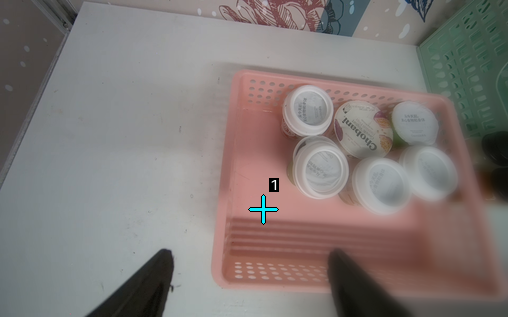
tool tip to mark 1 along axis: 15.3 cm
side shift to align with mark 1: 2.0 cm right
